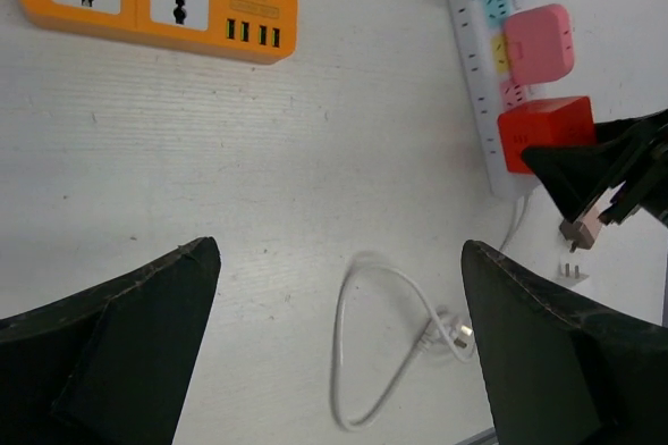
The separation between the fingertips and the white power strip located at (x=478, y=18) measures thirty-four centimetres.
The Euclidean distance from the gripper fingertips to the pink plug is thirty-four centimetres.
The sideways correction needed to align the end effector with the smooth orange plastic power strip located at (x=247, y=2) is seven centimetres to the left.
